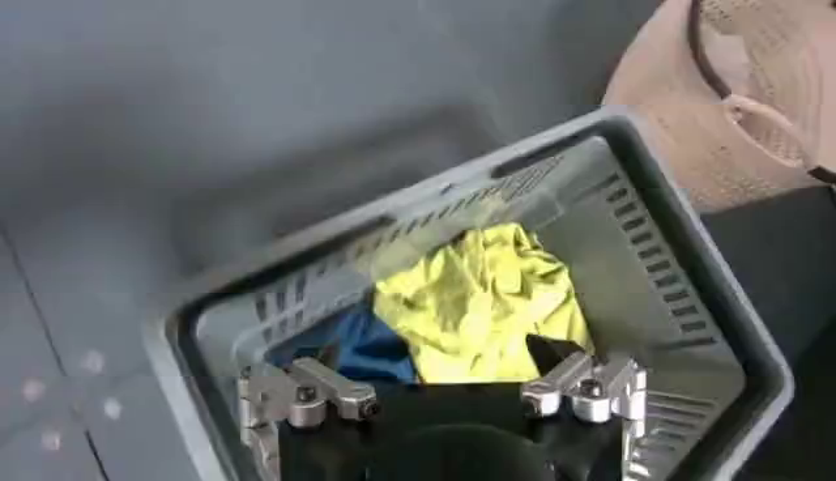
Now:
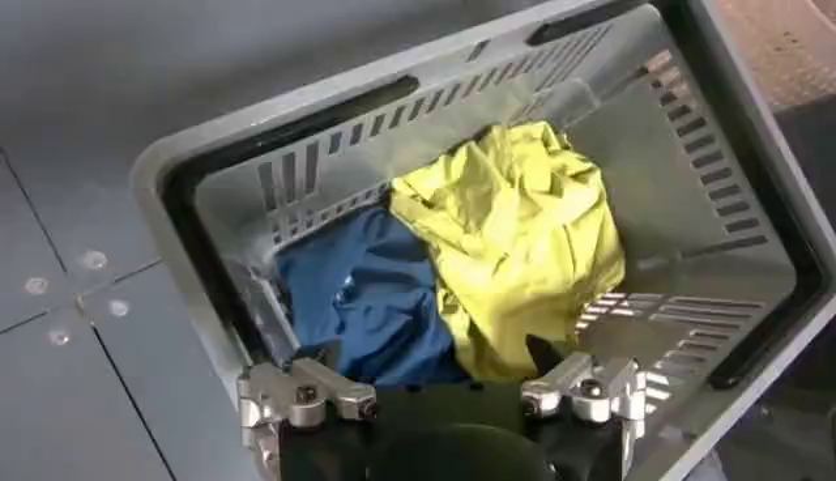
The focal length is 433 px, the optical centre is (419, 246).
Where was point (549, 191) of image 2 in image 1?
[519, 292]
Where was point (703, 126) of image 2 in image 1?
[651, 237]
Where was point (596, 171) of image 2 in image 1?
[563, 270]
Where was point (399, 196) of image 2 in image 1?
[382, 297]
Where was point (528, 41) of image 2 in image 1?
[491, 176]
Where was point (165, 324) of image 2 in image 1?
[156, 424]
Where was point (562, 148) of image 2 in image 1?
[532, 248]
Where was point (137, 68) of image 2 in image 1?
[147, 180]
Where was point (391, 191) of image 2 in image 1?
[375, 292]
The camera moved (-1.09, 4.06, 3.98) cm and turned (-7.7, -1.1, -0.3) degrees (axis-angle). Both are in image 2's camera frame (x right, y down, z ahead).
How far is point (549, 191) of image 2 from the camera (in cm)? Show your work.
Match in image 1: (519, 292)
Lens distortion: small
Corrected for the turn = (519, 292) rotated by (7.7, 1.1, 0.3) degrees = (527, 234)
Shift in y = 234 - 191 = 43 px
Pixels from centre = 234 - 246 = -12 px
Depth = (focal length × move down - pixels from centre × move ahead) / shift = (433 × 4.06 - (-12) × 3.98) / 43 = (1757.98 - (-47.76)) / 43 = 1805.74 / 43 = 42.0 cm
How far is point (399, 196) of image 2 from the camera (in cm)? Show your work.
Match in image 1: (382, 297)
Lens distortion: small
Corrected for the turn = (382, 297) rotated by (7.7, 1.1, 0.3) degrees = (390, 238)
Shift in y = 238 - 196 = 42 px
Pixels from centre = 238 - 246 = -8 px
Depth = (focal length × move down - pixels from centre × move ahead) / shift = (433 × 4.06 - (-8) × 3.98) / 42 = (1757.98 - (-31.84)) / 42 = 1789.82 / 42 = 42.6 cm
